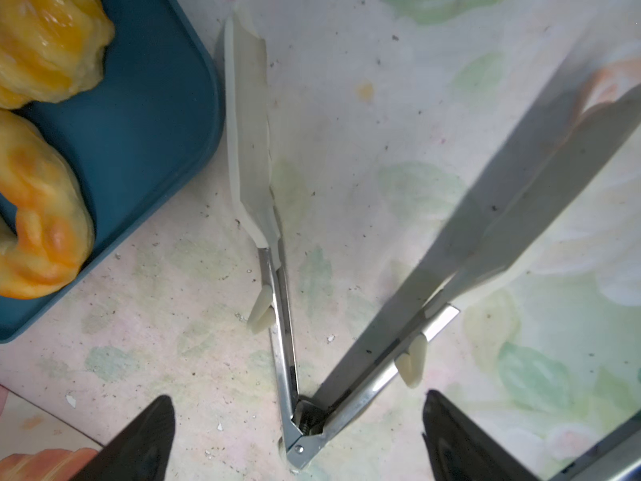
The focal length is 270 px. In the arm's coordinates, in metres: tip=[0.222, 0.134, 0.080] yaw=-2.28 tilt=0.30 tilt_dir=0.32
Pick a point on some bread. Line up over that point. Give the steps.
Bread: at (9, 52)
Going straight down, the gripper lands at: (322, 306)
Error right in the image ≈ -0.129 m
Error up in the image ≈ 0.116 m
Image right, in the arm's axes = (cos(yaw), sin(yaw)) = (cos(-2.28), sin(-2.28)) = (-0.651, -0.759)
Image up, in the arm's axes = (-sin(yaw), cos(yaw)) = (0.759, -0.651)
Move = error right × image right + error up × image up = -0.129 × (-0.651, -0.759) + 0.116 × (0.759, -0.651) = (0.172, 0.022) m
Target = tip + move = (0.222, 0.134) + (0.172, 0.022) = (0.394, 0.156) m
Length of the move = √(0.172² + 0.022²) = 0.173 m
Already lined up (within 0.02 m)? 0.173 ≥ 0.02, so no
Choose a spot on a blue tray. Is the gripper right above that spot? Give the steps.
Blue tray: at (134, 132)
Going straight down, the gripper lands at: (322, 306)
Error right in the image ≈ -0.107 m
Error up in the image ≈ 0.090 m
Image right, in the arm's axes = (cos(yaw), sin(yaw)) = (cos(-2.28), sin(-2.28)) = (-0.651, -0.759)
Image up, in the arm's axes = (-sin(yaw), cos(yaw)) = (0.759, -0.651)
Move = error right × image right + error up × image up = -0.107 × (-0.651, -0.759) + 0.090 × (0.759, -0.651) = (0.138, 0.023) m
Target = tip + move = (0.222, 0.134) + (0.138, 0.023) = (0.360, 0.157) m
Length of the move = √(0.138² + 0.023²) = 0.140 m
Lined up (within 0.02 m)? 0.140 ≥ 0.02, so no
